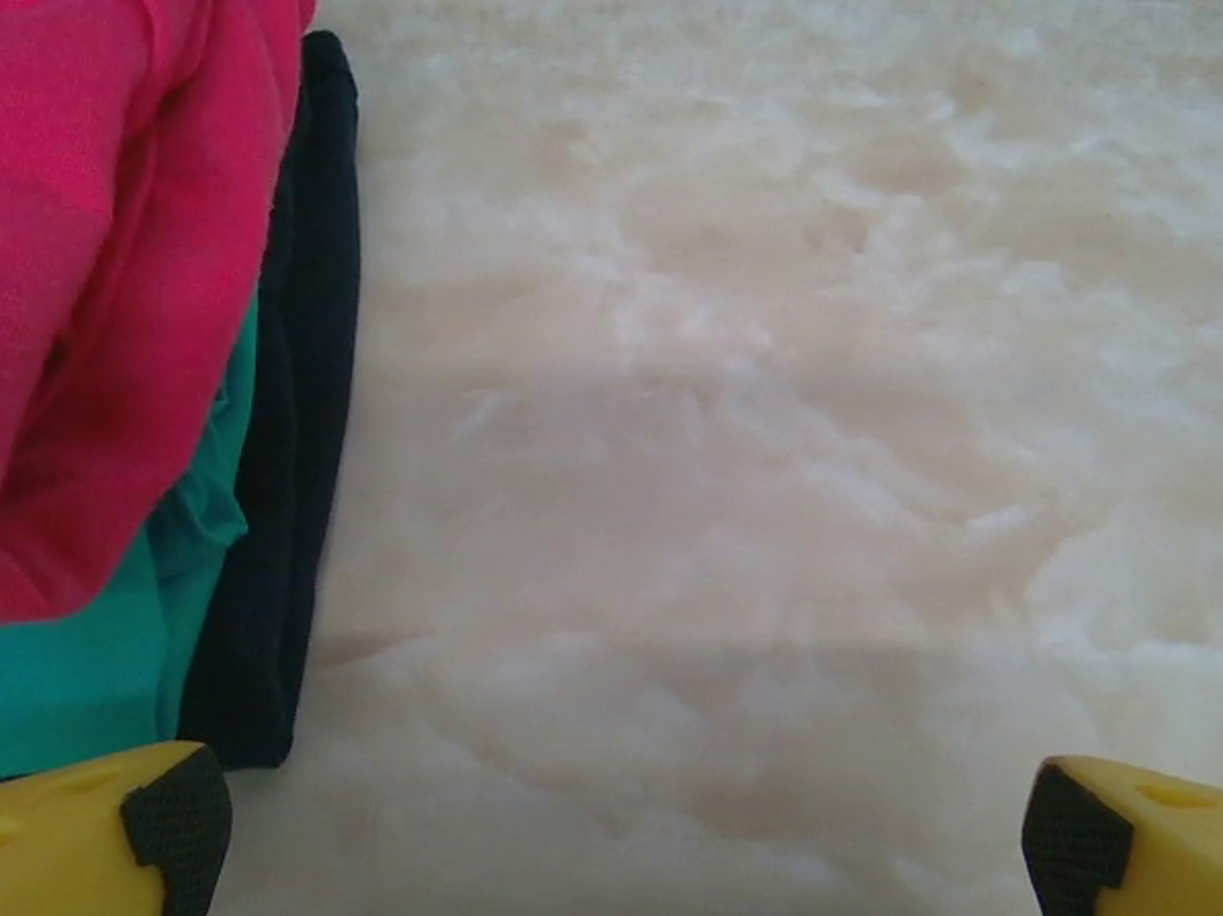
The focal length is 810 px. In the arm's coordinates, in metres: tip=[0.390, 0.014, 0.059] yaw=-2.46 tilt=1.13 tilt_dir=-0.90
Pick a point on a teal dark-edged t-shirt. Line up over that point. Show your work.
Teal dark-edged t-shirt: at (80, 677)
Where the gripper would land: (619, 885)
Gap right in the picture ≈ -0.077 m
Gap up in the picture ≈ 0.019 m
Picture right, in the arm's axes = (cos(yaw), sin(yaw)) = (cos(-2.46), sin(-2.46)) = (-0.777, -0.630)
Picture up, in the arm's axes = (-sin(yaw), cos(yaw)) = (0.630, -0.777)
Move = gap right × picture right + gap up × picture up = -0.077 × (-0.777, -0.630) + 0.019 × (0.630, -0.777) = (0.072, 0.034) m
Target = tip + move = (0.390, 0.014) + (0.072, 0.034) = (0.462, 0.048) m
Distance to move = √(0.072² + 0.034²) = 0.080 m
Already lined up (within 0.02 m)? 0.080 ≥ 0.02, so no
